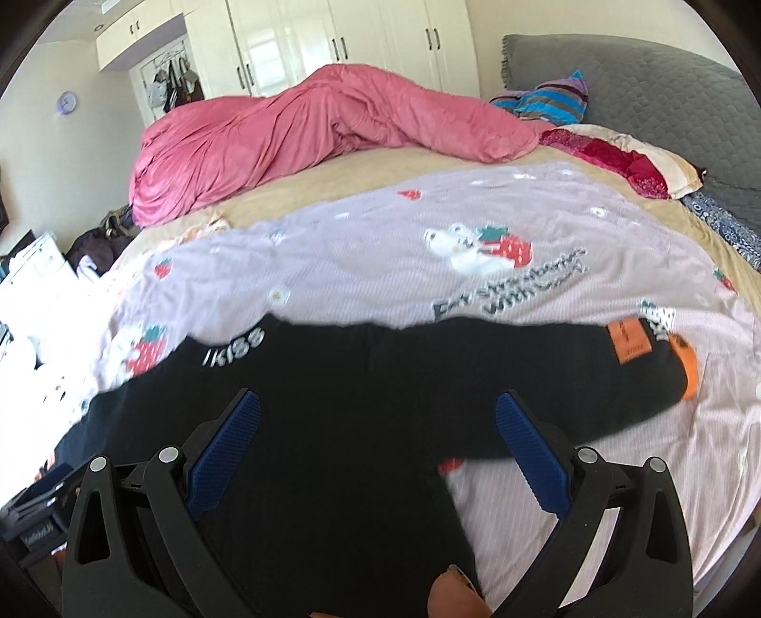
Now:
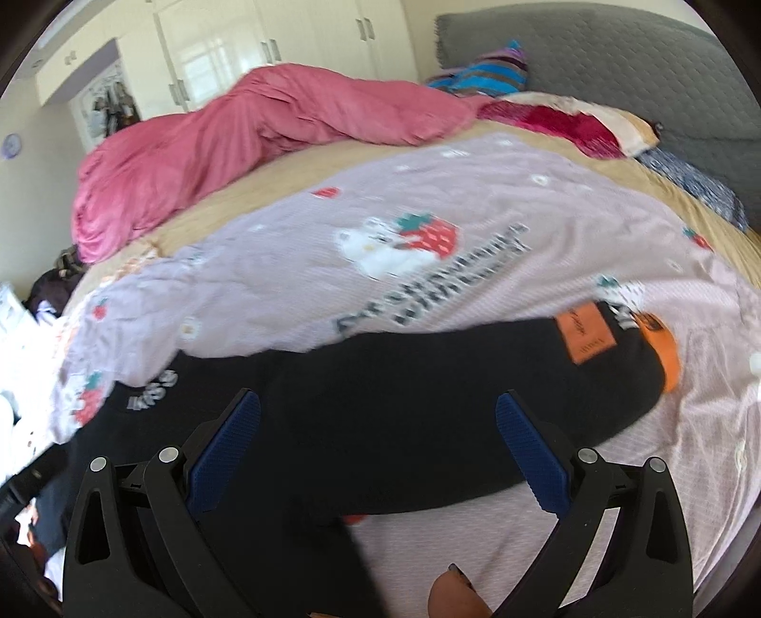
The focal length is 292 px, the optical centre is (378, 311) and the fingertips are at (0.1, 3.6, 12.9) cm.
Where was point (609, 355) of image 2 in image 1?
[646, 358]
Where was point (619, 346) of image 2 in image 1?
[654, 352]
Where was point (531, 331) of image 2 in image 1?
[588, 333]
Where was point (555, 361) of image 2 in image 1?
[605, 358]
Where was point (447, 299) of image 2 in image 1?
[524, 300]
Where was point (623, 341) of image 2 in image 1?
[657, 348]
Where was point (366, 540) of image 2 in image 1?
[460, 487]
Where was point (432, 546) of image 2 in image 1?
[511, 495]
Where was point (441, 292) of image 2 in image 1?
[518, 293]
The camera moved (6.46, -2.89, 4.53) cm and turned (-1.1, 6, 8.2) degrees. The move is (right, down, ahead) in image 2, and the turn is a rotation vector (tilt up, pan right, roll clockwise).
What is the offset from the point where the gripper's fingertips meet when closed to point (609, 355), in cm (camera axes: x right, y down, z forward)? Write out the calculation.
In image 1: (646, 358)
Lens distortion: too large to triangulate
Estimated depth ≈ 18.0 cm
Right of the camera ≈ 18.7 cm
Down from the camera ≈ 3.6 cm
Offset = (right, down, depth) - fingertips = (18.7, 3.6, 18.0) - (0.1, 3.6, 12.9) = (18.6, 0.0, 5.1) cm
Between the fingers? no
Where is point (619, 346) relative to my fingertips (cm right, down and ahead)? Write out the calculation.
In image 1: (654, 352)
Lens distortion: too large to triangulate
Estimated depth ≈ 17.8 cm
Right of the camera ≈ 19.8 cm
Down from the camera ≈ 2.8 cm
Offset = (right, down, depth) - fingertips = (19.8, 2.8, 17.8) - (0.1, 3.6, 12.9) = (19.7, -0.8, 4.9) cm
Between the fingers? no
